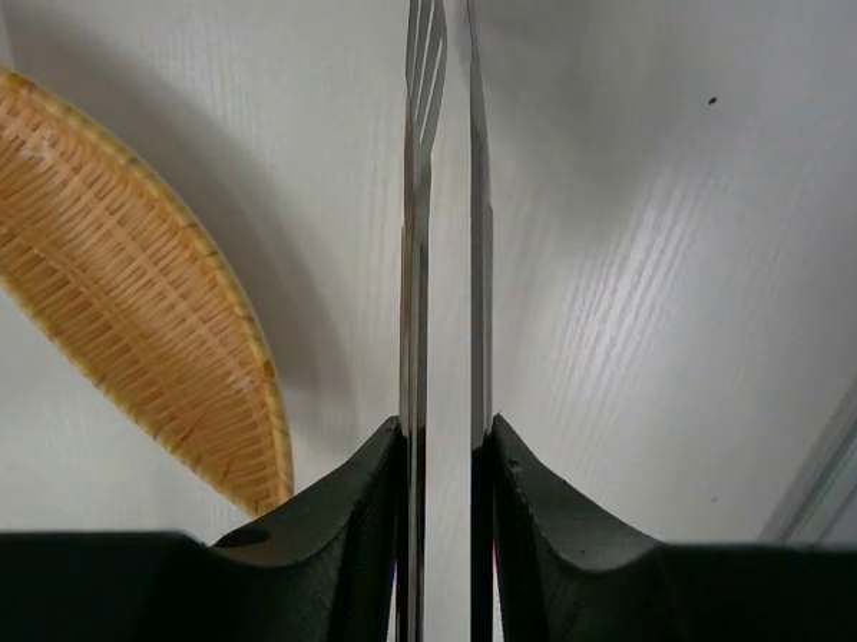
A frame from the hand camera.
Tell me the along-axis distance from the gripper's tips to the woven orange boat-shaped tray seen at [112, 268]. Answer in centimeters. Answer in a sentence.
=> The remaining forward travel before the fingers are even with the woven orange boat-shaped tray seen at [112, 268] is 11 centimeters.
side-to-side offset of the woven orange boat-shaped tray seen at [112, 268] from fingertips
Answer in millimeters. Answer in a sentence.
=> The TCP must translate sideways to align with the woven orange boat-shaped tray seen at [112, 268], by 154 millimeters left.
